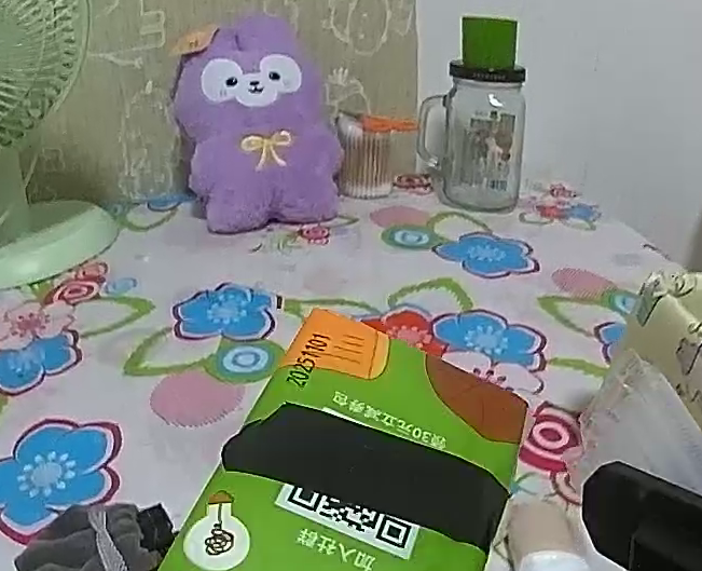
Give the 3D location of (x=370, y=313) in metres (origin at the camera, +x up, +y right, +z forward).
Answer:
(-0.019, 0.013, 0.447)

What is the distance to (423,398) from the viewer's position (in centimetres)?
12.9

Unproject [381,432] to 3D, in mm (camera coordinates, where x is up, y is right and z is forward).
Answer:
(-27, 6, 119)

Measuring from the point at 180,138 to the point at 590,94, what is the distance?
1.598ft

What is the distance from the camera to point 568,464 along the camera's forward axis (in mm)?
309

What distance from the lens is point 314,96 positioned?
612 millimetres

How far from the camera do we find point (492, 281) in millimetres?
494

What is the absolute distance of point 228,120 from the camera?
1.891ft

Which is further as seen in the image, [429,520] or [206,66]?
[206,66]

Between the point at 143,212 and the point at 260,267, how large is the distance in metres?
0.202

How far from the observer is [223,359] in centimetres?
39.7

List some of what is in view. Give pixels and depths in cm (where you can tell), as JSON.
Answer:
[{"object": "purple plush", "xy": [262, 125], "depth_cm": 57.6}, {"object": "glass jar", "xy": [483, 125]}, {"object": "flowered bench", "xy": [46, 357], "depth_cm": 40.5}, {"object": "grey cloth", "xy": [90, 552], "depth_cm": 21.8}]

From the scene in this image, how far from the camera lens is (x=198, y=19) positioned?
25.04 inches

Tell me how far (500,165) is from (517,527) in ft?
1.398

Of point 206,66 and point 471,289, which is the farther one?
point 206,66

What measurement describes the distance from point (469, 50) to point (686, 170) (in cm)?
44.2

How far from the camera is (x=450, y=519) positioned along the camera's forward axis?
0.108 metres

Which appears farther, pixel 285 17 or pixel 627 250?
pixel 285 17
